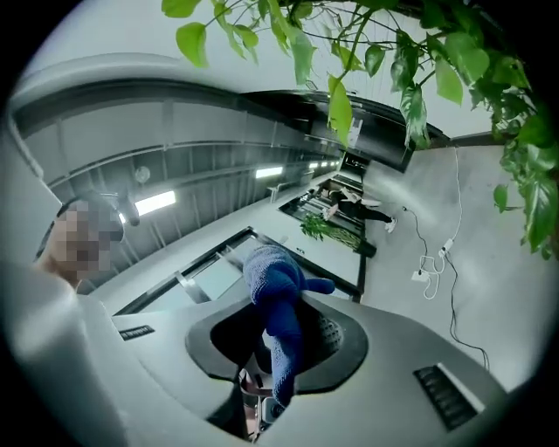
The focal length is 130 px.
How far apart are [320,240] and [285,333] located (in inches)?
133.96

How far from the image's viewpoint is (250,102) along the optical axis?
7.223 feet

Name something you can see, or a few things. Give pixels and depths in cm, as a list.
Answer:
- cloth (275, 287): 7.7 cm

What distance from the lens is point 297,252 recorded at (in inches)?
112.57

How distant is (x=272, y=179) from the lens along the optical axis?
446.2 centimetres

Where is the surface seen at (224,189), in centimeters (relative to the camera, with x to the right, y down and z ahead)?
(-135.4, -83.4, 300.2)

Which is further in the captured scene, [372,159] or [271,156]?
[271,156]

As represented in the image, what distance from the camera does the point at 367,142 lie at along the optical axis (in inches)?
103.84

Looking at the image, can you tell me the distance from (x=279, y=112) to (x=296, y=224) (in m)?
3.150

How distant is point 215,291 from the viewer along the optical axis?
6.342 ft

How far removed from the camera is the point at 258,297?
7.6 centimetres

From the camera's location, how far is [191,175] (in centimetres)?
215.0

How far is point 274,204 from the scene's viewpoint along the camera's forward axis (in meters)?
4.367

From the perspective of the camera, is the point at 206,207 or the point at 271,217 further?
the point at 271,217

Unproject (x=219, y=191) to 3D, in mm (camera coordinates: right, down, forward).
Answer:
(-1438, -759, 2942)

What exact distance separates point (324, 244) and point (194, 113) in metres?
3.640

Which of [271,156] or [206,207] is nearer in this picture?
[206,207]

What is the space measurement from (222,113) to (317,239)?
333.9cm
